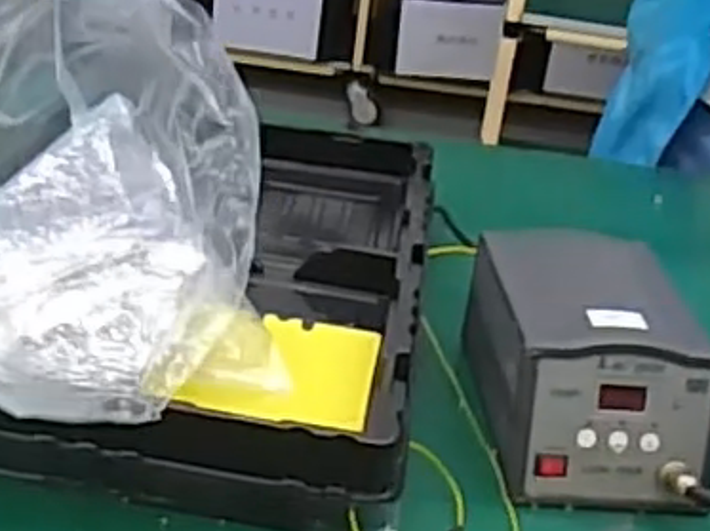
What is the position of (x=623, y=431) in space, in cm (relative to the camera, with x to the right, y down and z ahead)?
(16.1, 10.0, 70.9)

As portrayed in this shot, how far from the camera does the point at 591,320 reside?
72.3 cm

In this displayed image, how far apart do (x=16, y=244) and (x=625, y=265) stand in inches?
16.24

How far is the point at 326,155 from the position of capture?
3.289 feet

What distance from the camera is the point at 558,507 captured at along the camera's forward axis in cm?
71.0

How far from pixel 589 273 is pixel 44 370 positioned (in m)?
0.373

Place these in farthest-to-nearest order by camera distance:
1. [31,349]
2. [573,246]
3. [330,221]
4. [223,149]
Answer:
[330,221] → [573,246] → [223,149] → [31,349]

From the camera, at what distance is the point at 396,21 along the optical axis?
277.2 cm

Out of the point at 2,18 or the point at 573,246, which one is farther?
the point at 573,246

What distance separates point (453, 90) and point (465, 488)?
2130mm

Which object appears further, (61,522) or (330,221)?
(330,221)

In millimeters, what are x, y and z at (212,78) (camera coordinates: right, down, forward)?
(-86, -112, 687)

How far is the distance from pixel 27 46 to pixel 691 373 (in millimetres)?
454

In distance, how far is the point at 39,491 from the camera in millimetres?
678

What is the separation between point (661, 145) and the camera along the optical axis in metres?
1.358

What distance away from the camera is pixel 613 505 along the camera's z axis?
71.9cm

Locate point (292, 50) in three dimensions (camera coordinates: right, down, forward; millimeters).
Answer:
(-152, -518, 2775)

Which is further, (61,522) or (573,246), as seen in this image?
(573,246)

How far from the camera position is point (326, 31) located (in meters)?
2.785

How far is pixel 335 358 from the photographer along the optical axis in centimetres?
73.5

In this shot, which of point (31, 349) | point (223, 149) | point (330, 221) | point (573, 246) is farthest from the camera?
point (330, 221)

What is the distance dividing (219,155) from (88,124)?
0.366 ft

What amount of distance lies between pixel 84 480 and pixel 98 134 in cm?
22.1
